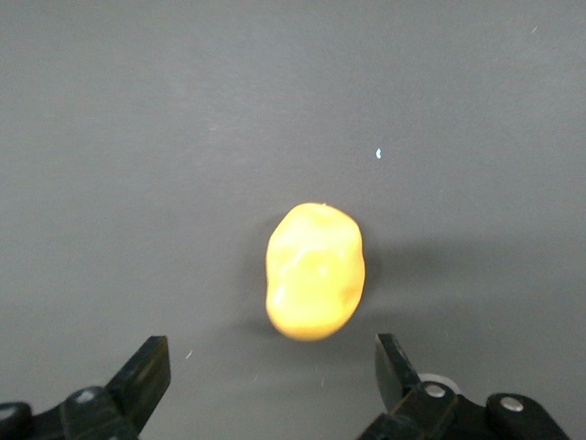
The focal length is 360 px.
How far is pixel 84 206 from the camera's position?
0.897ft

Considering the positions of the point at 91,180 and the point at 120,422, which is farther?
the point at 91,180

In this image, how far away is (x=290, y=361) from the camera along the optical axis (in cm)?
28.2

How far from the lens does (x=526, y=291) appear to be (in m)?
0.273

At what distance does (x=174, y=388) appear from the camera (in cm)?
28.7

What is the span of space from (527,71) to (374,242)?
16.8 cm

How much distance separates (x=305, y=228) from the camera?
0.759 feet

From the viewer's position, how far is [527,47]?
256 millimetres

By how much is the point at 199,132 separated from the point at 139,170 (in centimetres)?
5.4

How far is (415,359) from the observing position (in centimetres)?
28.0

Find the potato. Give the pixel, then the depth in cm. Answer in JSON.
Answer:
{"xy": [316, 272], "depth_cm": 22.5}

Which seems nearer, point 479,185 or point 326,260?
point 326,260

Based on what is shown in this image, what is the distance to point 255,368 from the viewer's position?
28.3 centimetres

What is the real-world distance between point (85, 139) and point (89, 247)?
0.271 feet

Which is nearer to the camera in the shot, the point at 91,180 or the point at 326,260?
the point at 326,260

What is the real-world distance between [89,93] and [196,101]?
8.2cm

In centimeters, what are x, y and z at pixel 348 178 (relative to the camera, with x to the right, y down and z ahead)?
(4.0, -3.4, 26.8)

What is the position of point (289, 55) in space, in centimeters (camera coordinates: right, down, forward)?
(-0.4, -12.4, 26.0)
